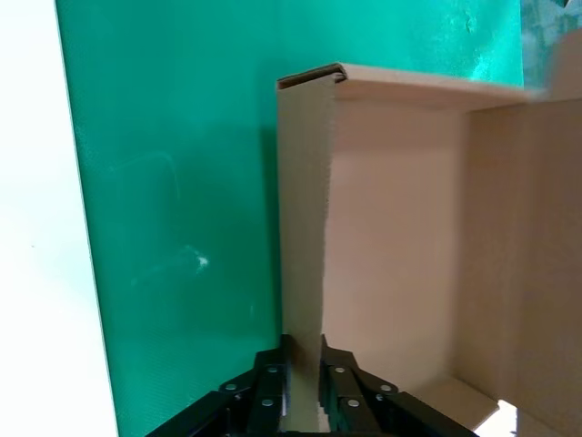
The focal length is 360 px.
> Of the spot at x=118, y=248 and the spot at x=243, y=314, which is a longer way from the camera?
the spot at x=243, y=314
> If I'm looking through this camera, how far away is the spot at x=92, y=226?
0.153 m
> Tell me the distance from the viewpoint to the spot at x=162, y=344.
0.171 m
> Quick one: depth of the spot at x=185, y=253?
0.176 m
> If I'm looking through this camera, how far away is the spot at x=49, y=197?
0.143 m
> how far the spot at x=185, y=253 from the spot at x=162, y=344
0.045 m
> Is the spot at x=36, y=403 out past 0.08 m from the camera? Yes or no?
yes
